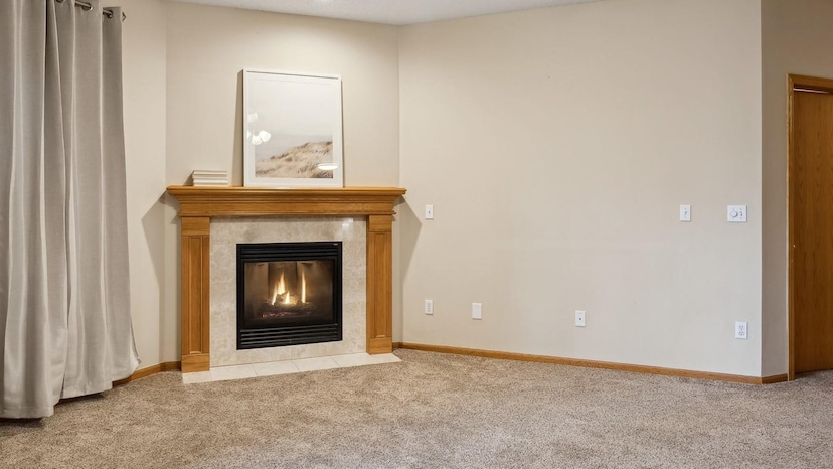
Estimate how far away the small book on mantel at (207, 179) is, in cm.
463.7
